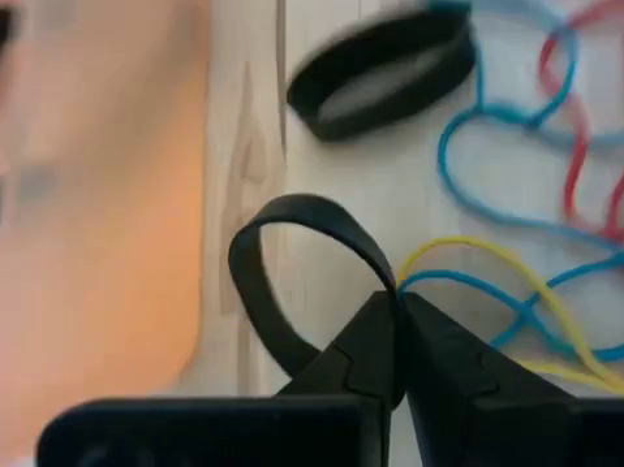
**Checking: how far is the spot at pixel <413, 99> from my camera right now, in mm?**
118 mm

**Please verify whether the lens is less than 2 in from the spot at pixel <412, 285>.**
No

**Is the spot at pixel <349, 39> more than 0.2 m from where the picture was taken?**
No

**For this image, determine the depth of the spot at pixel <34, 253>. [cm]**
16.5 cm

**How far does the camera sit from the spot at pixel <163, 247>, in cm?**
14.7 cm

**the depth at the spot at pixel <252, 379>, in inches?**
5.0 in

